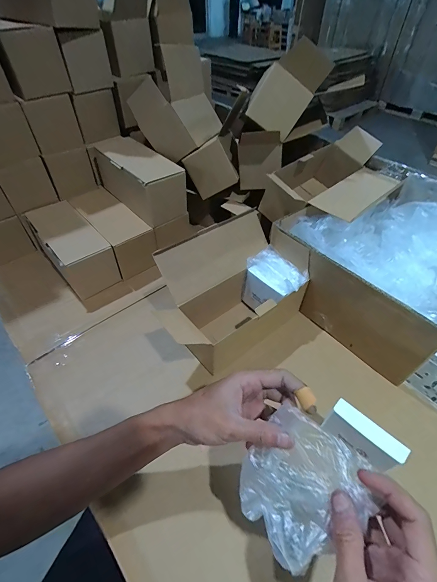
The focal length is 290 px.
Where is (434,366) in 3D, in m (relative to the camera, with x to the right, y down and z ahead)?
(0.313, 0.110, 0.420)

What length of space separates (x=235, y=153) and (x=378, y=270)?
38.2 cm

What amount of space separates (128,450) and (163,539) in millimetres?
131

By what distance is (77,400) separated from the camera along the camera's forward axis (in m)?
0.444

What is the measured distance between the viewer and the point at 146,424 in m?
0.305

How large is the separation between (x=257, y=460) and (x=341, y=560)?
0.298 ft

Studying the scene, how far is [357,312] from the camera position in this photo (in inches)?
17.90

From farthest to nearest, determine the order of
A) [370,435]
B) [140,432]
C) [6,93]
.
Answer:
1. [6,93]
2. [370,435]
3. [140,432]

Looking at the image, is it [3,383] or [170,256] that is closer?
[170,256]

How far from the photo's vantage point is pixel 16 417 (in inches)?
46.32

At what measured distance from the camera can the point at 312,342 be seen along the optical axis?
530 millimetres

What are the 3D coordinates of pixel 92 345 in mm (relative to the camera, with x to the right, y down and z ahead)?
(-224, 97, 514)

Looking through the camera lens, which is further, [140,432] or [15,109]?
[15,109]

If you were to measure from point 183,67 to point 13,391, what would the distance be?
4.360 ft

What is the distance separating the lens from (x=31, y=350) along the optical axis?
1.626 ft

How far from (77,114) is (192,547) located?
2.922 feet

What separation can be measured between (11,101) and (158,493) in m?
0.664

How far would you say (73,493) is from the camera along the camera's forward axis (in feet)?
0.982

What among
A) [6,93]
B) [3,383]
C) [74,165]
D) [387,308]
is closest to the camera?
[387,308]

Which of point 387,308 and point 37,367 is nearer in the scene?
point 387,308

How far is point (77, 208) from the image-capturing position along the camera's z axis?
2.099 ft

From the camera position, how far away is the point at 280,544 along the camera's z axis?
0.785ft

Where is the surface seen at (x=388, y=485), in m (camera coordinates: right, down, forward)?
(0.132, 0.151, 0.224)
